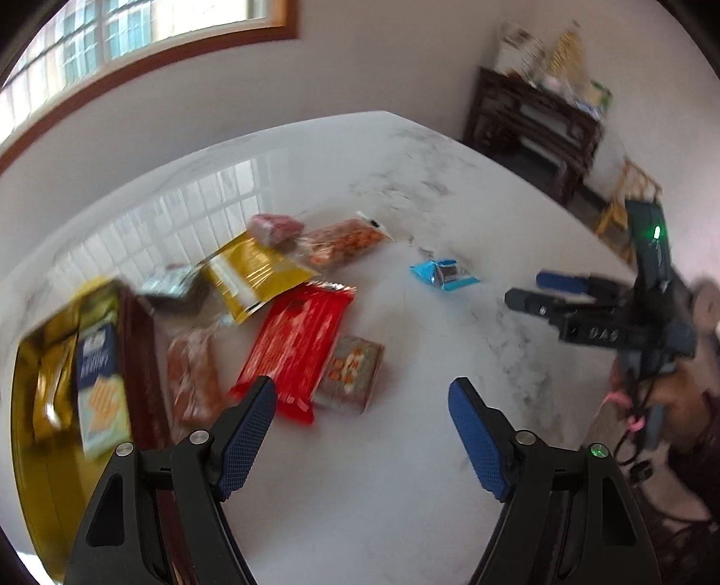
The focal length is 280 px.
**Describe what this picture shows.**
Gripper fingers reach over a white marbled table with several packaged snacks and an open box on it, while a hand holds another gripper device at the right.

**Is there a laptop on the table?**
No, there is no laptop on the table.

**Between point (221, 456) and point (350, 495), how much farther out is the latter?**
2.9 inches

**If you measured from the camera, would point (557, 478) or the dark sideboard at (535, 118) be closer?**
point (557, 478)

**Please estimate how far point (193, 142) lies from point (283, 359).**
42.0 inches

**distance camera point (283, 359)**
6.9 inches

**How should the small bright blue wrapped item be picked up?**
Gently pinch it by its sides.

